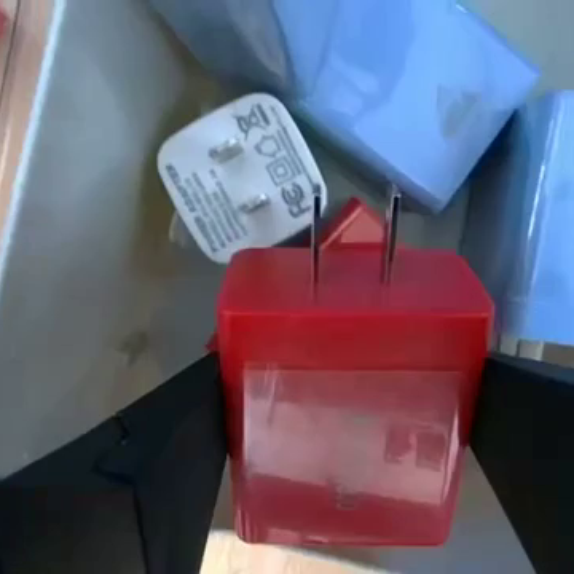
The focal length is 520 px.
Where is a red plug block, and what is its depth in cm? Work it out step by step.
Location: (354, 353)
Endpoints: (225, 395), (474, 395)
Size in the image = 474 − 225 = 249 px
True size ≈ 4.3 cm
Distance from the camera = focal length × true size ÷ size in the image = 520 × 4.3 ÷ 249 = 9.0 cm
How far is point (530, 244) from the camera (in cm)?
11.4
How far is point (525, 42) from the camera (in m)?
0.15
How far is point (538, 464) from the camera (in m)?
0.08
